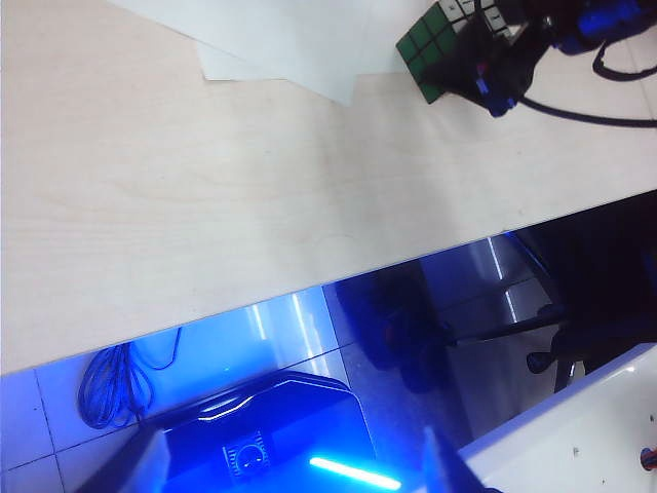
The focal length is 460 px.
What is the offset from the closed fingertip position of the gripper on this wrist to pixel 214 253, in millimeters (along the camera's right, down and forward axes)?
(-70, -34, 205)

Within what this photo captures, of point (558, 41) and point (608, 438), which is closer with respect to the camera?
point (558, 41)

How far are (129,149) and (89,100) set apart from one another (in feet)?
0.121

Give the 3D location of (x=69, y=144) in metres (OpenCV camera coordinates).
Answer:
(-0.158, -0.061, 0.277)

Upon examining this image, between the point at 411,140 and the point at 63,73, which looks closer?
the point at 63,73

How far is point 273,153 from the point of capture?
329 mm

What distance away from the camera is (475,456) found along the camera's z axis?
34.7 cm

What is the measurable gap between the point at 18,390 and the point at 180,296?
0.725 m

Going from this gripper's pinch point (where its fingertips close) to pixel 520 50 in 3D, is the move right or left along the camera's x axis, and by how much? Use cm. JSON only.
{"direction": "right", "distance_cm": 12.2}

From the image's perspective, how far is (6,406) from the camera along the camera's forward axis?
79.7 centimetres

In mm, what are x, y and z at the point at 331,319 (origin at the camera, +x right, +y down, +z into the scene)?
(-14, 167, 1078)

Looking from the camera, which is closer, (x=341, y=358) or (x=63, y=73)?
(x=63, y=73)

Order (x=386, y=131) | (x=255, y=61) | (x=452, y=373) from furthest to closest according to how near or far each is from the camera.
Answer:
(x=452, y=373)
(x=386, y=131)
(x=255, y=61)

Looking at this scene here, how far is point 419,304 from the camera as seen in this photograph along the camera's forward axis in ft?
3.909

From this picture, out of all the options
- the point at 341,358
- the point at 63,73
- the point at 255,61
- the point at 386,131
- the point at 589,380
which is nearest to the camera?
the point at 63,73

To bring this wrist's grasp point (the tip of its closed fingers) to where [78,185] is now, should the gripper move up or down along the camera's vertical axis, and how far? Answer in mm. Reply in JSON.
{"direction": "up", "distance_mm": 75}

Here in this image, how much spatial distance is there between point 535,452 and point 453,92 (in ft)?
0.960

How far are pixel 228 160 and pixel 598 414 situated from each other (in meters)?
0.374

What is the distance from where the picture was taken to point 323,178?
0.343 metres

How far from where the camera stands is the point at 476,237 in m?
0.392

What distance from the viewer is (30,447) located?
2.623 ft

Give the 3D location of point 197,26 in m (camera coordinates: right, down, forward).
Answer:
(-0.096, -0.152, 0.322)

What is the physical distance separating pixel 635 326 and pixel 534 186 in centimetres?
50.7

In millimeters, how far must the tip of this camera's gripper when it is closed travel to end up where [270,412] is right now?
815

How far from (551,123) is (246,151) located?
0.308m

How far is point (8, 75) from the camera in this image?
0.269 meters

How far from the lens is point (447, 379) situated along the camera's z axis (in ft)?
3.890
